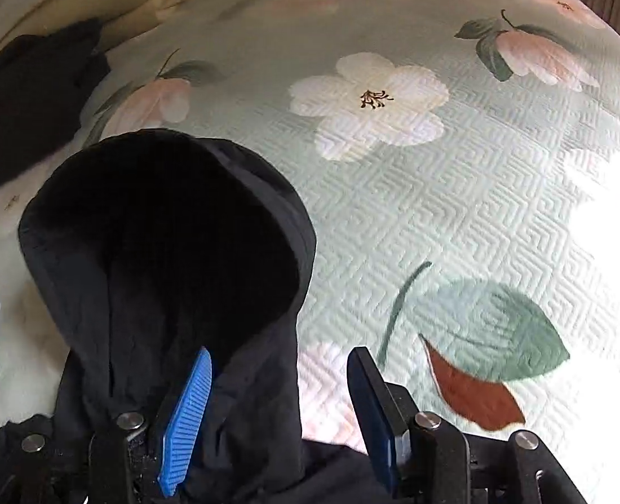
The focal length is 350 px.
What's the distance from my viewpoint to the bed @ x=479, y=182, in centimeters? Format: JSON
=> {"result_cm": 30.5}
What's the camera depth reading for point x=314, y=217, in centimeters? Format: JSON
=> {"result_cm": 31.9}
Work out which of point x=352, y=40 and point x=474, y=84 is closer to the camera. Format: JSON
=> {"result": "point x=474, y=84"}
